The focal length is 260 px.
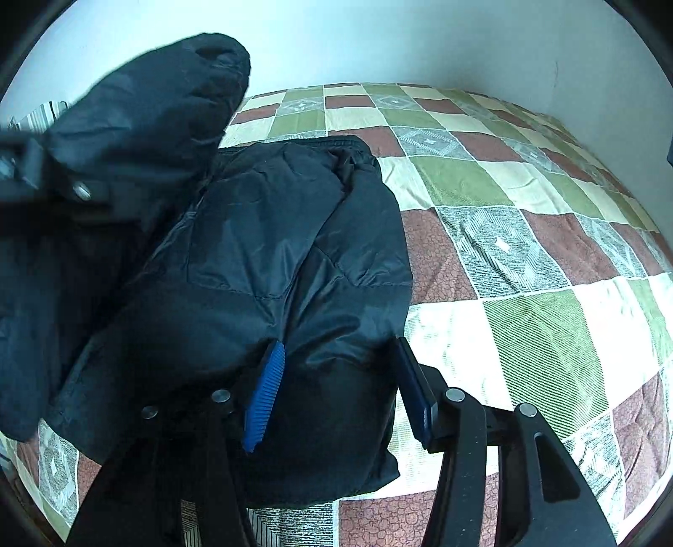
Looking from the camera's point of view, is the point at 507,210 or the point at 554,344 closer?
the point at 554,344

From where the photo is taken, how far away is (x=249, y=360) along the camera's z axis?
103mm

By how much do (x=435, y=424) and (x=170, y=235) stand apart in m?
0.153

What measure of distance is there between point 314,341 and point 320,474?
58 mm

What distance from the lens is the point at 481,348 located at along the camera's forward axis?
13.3 cm

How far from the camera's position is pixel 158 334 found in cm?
9.6

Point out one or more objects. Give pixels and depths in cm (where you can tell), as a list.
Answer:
- bedspread (525, 328): 13.7 cm
- sleeve (160, 105)

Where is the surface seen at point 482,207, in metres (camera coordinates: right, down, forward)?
(0.139, -0.073, 0.219)

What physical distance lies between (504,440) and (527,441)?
1.3 centimetres

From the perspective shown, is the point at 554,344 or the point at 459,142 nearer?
the point at 554,344

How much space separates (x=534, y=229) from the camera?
0.197m

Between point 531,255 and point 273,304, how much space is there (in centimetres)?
20.8

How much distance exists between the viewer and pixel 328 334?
0.375 feet

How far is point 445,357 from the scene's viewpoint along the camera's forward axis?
13.2cm

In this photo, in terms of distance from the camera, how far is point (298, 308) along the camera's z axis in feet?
0.390

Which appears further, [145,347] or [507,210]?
[507,210]

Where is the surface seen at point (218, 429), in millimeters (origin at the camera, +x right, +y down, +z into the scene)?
(-32, 39, 55)

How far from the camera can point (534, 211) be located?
21.4 cm
